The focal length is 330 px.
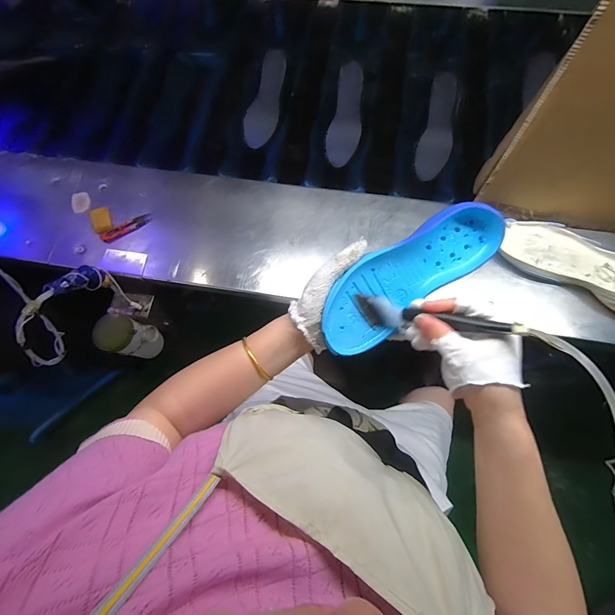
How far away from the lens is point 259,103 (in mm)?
751

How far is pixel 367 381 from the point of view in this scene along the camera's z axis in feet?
3.422

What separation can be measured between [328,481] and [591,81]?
0.524 meters

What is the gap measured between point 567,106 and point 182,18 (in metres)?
0.929

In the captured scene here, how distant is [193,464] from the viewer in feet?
0.835

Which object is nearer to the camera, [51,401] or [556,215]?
[556,215]

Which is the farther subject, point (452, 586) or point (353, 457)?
point (353, 457)

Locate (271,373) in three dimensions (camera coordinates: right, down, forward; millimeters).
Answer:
(-42, 78, 397)

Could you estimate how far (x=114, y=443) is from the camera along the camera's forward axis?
290 millimetres

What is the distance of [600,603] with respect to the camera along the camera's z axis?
1.031m

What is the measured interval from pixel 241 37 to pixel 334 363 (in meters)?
0.913

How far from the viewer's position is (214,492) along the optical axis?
24.1 cm

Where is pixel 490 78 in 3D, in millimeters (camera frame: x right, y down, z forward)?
(437, -546, 795)

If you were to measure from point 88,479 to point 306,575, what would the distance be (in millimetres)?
163

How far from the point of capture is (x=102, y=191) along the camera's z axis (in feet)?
2.309

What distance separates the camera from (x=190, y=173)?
0.718 m

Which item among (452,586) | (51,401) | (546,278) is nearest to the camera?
(452,586)

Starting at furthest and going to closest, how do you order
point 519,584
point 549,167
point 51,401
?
point 51,401 → point 549,167 → point 519,584

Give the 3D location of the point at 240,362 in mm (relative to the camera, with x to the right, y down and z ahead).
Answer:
(-76, 62, 381)

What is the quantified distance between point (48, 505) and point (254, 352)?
215 millimetres

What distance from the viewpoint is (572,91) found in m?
0.403

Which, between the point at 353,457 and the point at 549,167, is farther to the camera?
the point at 549,167

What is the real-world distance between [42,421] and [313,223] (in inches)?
49.52
